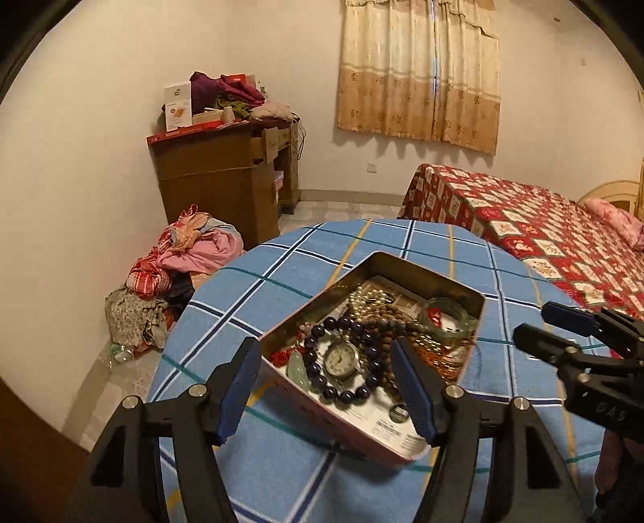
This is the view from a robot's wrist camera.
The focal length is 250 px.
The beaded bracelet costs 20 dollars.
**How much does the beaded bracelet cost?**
20 dollars

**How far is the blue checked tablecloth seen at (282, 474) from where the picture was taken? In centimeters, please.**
13.2

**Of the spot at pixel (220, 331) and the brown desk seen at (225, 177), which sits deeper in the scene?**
brown desk seen at (225, 177)

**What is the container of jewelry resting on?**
A blue checked cloth

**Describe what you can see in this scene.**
Dark gripper jaws reach toward an open container of beads, bracelets and a watch face in a bedroom. Behind it are a bed with a red patterned cover, a curtained window, and a brown desk with things piled on top. A heap of clothes sits beside the desk.

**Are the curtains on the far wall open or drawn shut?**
The curtains are drawn shut.

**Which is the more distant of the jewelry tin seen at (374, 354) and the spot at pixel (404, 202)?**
spot at pixel (404, 202)

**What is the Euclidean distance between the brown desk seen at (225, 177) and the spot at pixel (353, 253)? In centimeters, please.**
95.1

